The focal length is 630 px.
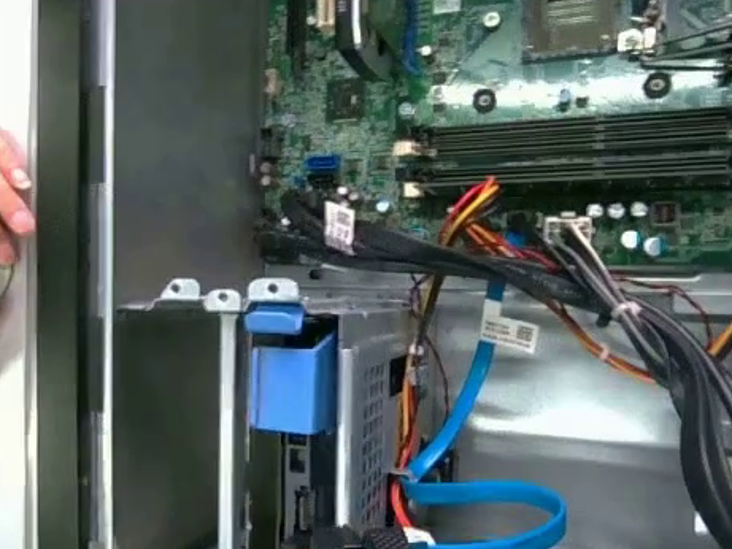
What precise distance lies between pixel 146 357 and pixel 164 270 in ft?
0.116

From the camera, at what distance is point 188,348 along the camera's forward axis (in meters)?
0.283

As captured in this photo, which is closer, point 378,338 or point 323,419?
point 323,419

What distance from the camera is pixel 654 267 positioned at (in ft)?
0.956

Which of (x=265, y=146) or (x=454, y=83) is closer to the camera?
(x=454, y=83)

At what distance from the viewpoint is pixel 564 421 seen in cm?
31.6

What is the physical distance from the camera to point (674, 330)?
0.763ft

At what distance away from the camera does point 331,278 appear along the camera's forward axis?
34.9cm

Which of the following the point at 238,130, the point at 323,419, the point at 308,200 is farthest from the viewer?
the point at 238,130

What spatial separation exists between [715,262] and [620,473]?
0.108 m

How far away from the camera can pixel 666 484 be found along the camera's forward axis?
11.88 inches

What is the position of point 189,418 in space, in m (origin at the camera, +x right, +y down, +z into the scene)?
(-0.081, 0.066, 0.281)

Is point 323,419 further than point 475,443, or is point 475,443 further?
point 475,443

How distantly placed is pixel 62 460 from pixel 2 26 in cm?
37.7

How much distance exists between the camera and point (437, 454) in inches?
10.42

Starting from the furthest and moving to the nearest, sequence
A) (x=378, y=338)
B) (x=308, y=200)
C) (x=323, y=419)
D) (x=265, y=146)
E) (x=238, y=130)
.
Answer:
(x=265, y=146) → (x=238, y=130) → (x=308, y=200) → (x=378, y=338) → (x=323, y=419)

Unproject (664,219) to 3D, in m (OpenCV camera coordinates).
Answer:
(0.129, -0.023, 0.285)

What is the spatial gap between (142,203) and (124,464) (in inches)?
3.78

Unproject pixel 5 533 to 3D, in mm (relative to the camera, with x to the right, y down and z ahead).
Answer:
(-265, 191, 431)

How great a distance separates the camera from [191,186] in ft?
0.887

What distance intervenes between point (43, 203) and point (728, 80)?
280 millimetres

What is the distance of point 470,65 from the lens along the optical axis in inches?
12.59

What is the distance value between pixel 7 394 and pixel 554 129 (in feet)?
1.318
